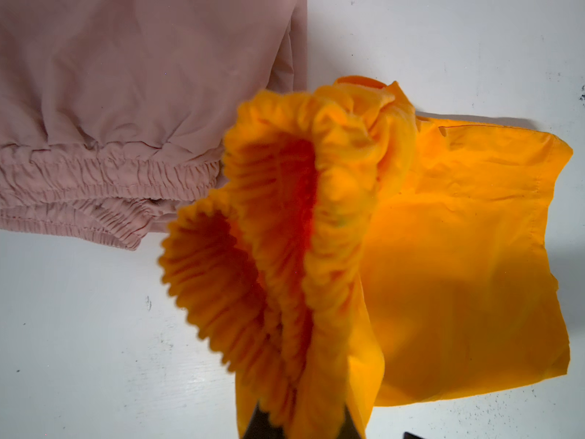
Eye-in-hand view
does pixel column 166, row 176 exceed 10 centimeters in distance from the camera
Yes or no? -> Yes.
What distance separates pixel column 67, row 207 from the camera (cm)? Round it. Just the number. -> 20
Estimate how far from the lens pixel column 385, row 37 is. Answer in cm. Round it. Just the number. -> 27
Tell me which of pixel column 568, row 20 and pixel column 83, row 248 is more distant from the lens. -> pixel column 568, row 20
I'd like the distance from the camera to pixel column 475, row 237. Answer in cm. Round it. Just the number. -> 30
Can you tell how far pixel column 408, row 273 is from the camera (cm)? Round it. Just the number. -> 29
